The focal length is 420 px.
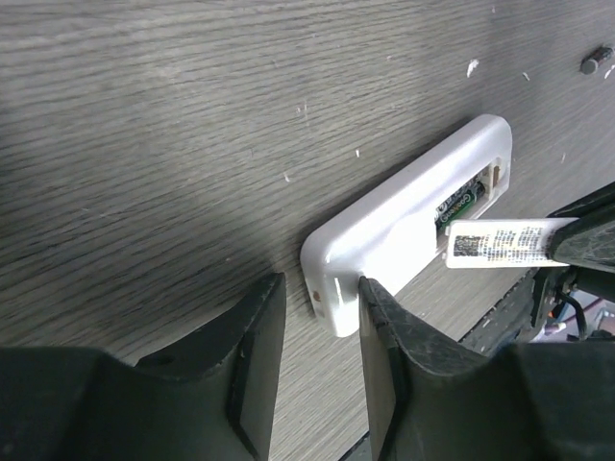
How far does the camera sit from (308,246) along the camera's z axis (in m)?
0.148

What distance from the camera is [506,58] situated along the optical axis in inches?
8.34

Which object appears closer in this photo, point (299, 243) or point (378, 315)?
point (378, 315)

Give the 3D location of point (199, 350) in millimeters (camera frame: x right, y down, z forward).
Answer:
(-21, 23, 80)

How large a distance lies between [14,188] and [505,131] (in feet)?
0.639

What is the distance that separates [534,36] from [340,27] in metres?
0.155

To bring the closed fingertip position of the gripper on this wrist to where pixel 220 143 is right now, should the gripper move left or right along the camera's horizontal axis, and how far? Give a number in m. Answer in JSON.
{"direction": "left", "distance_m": 0.028}

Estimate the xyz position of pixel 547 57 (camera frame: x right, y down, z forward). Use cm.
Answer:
(14.6, -10.6, 24.4)

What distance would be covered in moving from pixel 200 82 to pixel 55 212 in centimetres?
4.7

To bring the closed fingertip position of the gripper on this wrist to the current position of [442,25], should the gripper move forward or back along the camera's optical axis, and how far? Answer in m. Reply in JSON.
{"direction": "forward", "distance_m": 0.019}

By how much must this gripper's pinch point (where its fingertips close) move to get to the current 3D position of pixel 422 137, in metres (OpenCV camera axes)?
(0.048, -0.061, 0.036)

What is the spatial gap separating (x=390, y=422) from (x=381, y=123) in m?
0.119

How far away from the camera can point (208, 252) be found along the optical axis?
0.129 m

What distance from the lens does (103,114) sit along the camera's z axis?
0.319ft

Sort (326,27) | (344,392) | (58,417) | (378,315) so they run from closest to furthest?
(58,417), (378,315), (326,27), (344,392)

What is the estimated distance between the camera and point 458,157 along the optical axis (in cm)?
17.8

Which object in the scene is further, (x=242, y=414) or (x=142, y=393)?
(x=242, y=414)

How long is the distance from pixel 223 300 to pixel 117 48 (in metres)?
0.079

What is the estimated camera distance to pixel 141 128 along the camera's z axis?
104 mm

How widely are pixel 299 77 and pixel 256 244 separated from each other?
0.182ft

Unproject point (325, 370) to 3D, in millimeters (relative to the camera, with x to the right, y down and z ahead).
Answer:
(8, 65, 193)

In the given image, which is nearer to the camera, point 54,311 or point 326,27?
point 54,311

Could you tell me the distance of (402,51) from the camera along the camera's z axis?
15.7cm

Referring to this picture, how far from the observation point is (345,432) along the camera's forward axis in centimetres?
22.5

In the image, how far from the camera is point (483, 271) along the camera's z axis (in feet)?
0.942

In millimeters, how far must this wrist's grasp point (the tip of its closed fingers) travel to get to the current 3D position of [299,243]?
16

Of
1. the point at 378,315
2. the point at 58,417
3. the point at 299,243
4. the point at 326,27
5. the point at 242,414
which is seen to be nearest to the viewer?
the point at 58,417
